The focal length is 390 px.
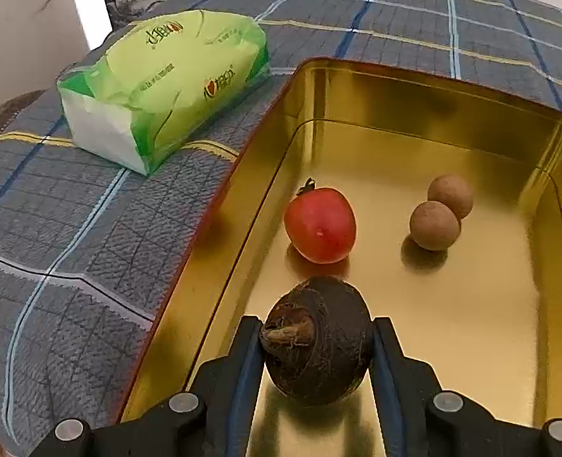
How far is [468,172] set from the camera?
220 millimetres

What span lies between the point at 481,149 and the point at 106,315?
23.7 centimetres

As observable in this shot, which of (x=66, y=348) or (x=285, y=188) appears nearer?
(x=66, y=348)

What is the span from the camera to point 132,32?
217mm

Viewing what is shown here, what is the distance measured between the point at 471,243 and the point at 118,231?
0.614 feet

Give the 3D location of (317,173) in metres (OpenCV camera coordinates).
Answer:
(0.021, -0.032, 0.224)

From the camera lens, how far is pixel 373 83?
0.715ft

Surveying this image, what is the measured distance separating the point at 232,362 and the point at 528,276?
163 millimetres

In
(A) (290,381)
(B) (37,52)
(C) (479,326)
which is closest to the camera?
(A) (290,381)

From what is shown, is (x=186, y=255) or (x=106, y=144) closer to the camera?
(x=186, y=255)

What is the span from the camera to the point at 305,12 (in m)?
0.385

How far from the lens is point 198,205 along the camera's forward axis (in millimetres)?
206

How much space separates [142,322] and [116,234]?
5.2 centimetres

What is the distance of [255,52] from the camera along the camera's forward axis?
0.839 feet

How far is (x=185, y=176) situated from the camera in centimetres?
21.9

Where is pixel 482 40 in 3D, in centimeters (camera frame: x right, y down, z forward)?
(21.1, -20.3, 34.2)

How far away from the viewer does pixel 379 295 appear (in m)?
0.175

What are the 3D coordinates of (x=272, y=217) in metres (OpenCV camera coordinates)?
(-0.004, -0.006, 0.205)

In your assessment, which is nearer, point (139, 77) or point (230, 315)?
point (230, 315)

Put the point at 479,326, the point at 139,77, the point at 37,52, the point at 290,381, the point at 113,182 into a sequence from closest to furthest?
the point at 290,381
the point at 479,326
the point at 139,77
the point at 113,182
the point at 37,52

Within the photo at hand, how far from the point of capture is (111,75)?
0.661 feet

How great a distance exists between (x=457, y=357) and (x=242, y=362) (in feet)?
0.353

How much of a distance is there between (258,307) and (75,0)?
41.51 inches
